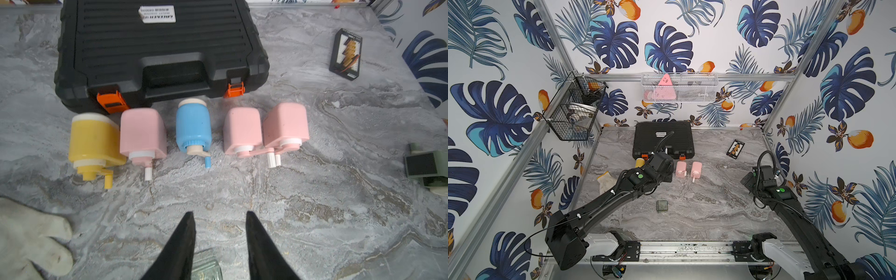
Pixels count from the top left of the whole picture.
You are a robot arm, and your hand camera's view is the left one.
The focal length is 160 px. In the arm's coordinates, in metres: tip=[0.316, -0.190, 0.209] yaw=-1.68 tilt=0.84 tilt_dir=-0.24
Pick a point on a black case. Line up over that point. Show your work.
Black case: pixel (159, 48)
Spot straight below the gripper: (204, 204)
Offset right in the picture ≈ -0.090 m
Offset up in the picture ≈ 0.240 m
Picture right, in the arm's axes = (cos(yaw), sin(yaw)) = (cos(-1.68), sin(-1.68)) = (-0.109, -0.994)
Picture up, in the arm's axes = (-sin(yaw), cos(yaw)) = (0.994, -0.109)
Move = offset right × picture right + offset up × picture up = -0.090 × (-0.109, -0.994) + 0.240 × (0.994, -0.109) = (0.248, 0.063) m
Target = tip + move = (0.316, -0.190) + (0.248, 0.063) = (0.564, -0.127) m
Length of the move = √(0.248² + 0.063²) = 0.256 m
Lined up to begin with (within 0.02 m)? 0.256 ≥ 0.02, so no
